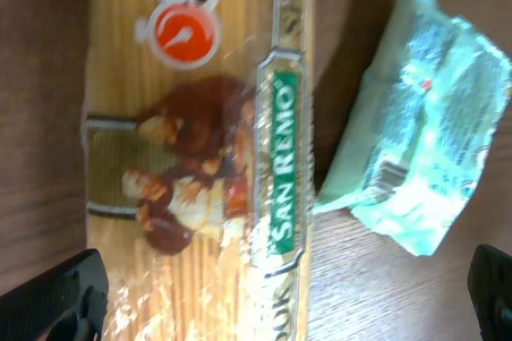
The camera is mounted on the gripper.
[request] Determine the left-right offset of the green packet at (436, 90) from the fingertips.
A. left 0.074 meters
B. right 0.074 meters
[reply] B.
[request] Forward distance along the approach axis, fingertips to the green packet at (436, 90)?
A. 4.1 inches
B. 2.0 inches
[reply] A.
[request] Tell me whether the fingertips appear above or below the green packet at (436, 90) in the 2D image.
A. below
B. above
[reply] A.
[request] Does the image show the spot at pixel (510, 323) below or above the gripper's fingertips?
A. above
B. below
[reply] B.
